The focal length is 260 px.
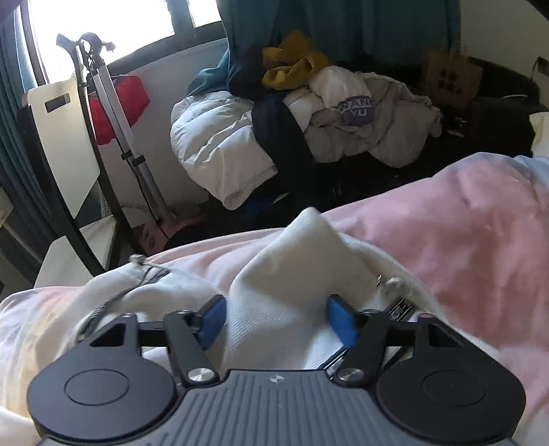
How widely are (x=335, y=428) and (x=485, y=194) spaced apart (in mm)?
246

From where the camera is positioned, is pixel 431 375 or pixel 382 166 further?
pixel 382 166

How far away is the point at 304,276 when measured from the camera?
14.6 cm

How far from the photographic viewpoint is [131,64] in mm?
871

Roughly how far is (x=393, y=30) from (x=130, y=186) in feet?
4.946

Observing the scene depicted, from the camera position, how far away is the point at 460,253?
161 mm

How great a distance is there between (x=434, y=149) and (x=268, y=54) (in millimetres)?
629

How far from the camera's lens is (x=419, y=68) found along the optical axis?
97.4 centimetres

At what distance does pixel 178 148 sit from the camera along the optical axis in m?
0.675

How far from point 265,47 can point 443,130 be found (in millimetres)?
708

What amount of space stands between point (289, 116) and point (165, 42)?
0.852 metres

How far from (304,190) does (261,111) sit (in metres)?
0.251

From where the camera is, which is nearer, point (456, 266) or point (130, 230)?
point (456, 266)

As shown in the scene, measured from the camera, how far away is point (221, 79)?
0.792 m

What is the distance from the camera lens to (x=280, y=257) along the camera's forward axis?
0.147 metres

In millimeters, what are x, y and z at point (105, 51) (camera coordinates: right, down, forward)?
(-539, -591, 517)

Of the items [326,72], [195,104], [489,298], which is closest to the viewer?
[489,298]

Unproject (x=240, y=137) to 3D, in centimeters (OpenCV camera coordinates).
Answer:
(-9.4, -25.8, 62.7)

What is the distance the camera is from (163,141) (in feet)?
3.496

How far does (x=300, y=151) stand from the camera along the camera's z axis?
0.648 m

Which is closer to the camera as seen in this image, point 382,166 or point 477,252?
point 477,252

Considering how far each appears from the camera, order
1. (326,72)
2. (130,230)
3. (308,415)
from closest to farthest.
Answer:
1. (308,415)
2. (326,72)
3. (130,230)

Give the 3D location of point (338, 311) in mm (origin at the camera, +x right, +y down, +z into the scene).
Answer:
(32, 38, 127)
